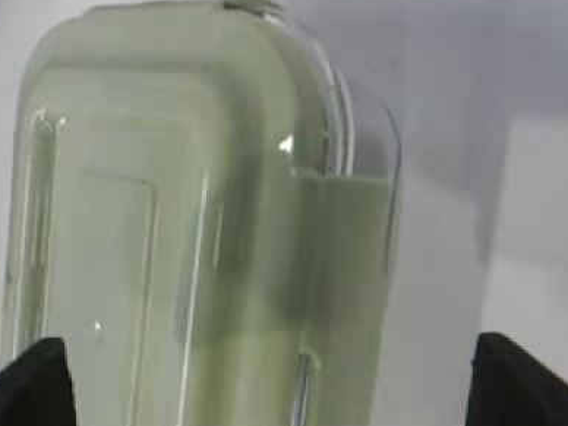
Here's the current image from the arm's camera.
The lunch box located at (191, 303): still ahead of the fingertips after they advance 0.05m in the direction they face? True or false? false
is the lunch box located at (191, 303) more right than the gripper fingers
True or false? false
